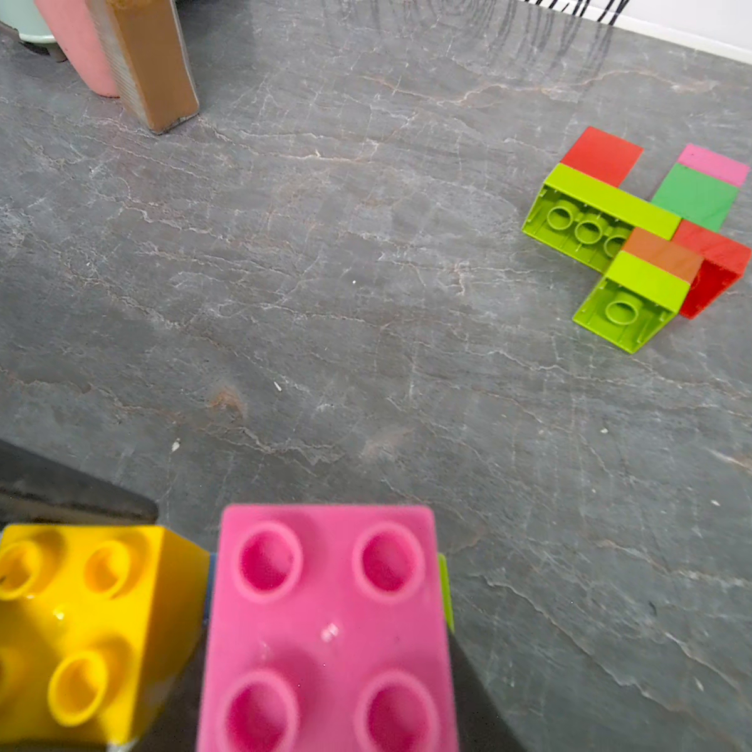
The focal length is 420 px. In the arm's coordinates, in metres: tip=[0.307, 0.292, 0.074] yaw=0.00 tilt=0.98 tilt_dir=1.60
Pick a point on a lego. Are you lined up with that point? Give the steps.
Lego: pixel (329, 672)
Where the gripper would land if lowered straight down: (325, 614)
Gap right in the picture ≈ 0.002 m
Gap up in the picture ≈ -0.008 m
Picture right, in the arm's axes = (cos(yaw), sin(yaw)) = (cos(0.00), sin(0.00)) = (1.000, 0.000)
Picture up, in the arm's axes = (-sin(yaw), cos(yaw)) = (0.000, 1.000)
Move = gap right × picture right + gap up × picture up = 0.002 × (1.000, 0.000) + (-0.008) × (0.000, 1.000) = (0.002, -0.008) m
Target = tip + move = (0.307, 0.292) + (0.002, -0.008) = (0.309, 0.284) m
Length of the move = √(0.002² + (-0.008)²) = 0.008 m
Lined up (within 0.02 m)? 0.008 < 0.02, so yes
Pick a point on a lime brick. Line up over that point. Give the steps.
Lime brick: pixel (583, 215)
Where the gripper would land if lowered straight down: (325, 614)
Gap right in the picture ≈ 0.135 m
Gap up in the picture ≈ 0.177 m
Picture right, in the arm's axes = (cos(yaw), sin(yaw)) = (cos(0.00), sin(0.00)) = (1.000, 0.000)
Picture up, in the arm's axes = (-sin(yaw), cos(yaw)) = (0.000, 1.000)
Move = gap right × picture right + gap up × picture up = 0.135 × (1.000, 0.000) + 0.177 × (0.000, 1.000) = (0.135, 0.177) m
Target = tip + move = (0.307, 0.292) + (0.135, 0.177) = (0.442, 0.469) m
Length of the move = √(0.135² + 0.177²) = 0.223 m
Lined up before moving (within 0.02 m)? 0.223 ≥ 0.02, so no
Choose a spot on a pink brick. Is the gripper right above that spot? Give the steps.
Pink brick: pixel (696, 158)
Where the gripper would land if lowered straight down: (325, 614)
Gap right in the picture ≈ 0.197 m
Gap up in the picture ≈ 0.203 m
Picture right, in the arm's axes = (cos(yaw), sin(yaw)) = (cos(0.00), sin(0.00)) = (1.000, 0.000)
Picture up, in the arm's axes = (-sin(yaw), cos(yaw)) = (0.000, 1.000)
Move = gap right × picture right + gap up × picture up = 0.197 × (1.000, 0.000) + 0.203 × (0.000, 1.000) = (0.197, 0.203) m
Target = tip + move = (0.307, 0.292) + (0.197, 0.203) = (0.504, 0.495) m
Length of the move = √(0.197² + 0.203²) = 0.283 m
Lined up (within 0.02 m)? 0.283 ≥ 0.02, so no
